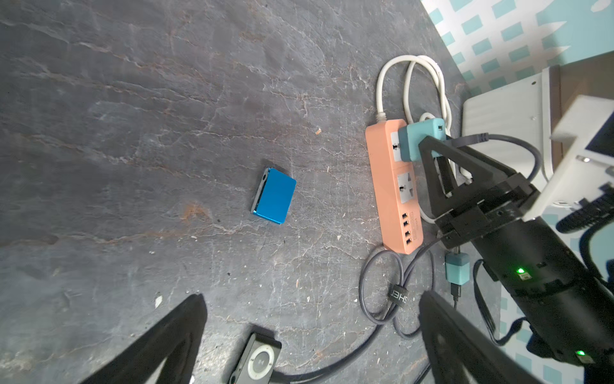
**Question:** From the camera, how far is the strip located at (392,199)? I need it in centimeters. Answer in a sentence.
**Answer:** It's roughly 25.9 cm from the lens.

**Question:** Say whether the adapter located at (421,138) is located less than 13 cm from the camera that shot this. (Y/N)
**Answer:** N

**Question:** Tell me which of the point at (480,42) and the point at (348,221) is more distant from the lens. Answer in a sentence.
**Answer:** The point at (480,42) is the farther one.

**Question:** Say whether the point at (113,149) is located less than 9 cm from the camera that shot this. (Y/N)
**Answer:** N

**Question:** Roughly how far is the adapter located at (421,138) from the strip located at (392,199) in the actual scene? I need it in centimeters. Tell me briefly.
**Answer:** Looks like 7.3 cm.

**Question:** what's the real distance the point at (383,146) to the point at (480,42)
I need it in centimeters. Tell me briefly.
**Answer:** ~43.0 cm

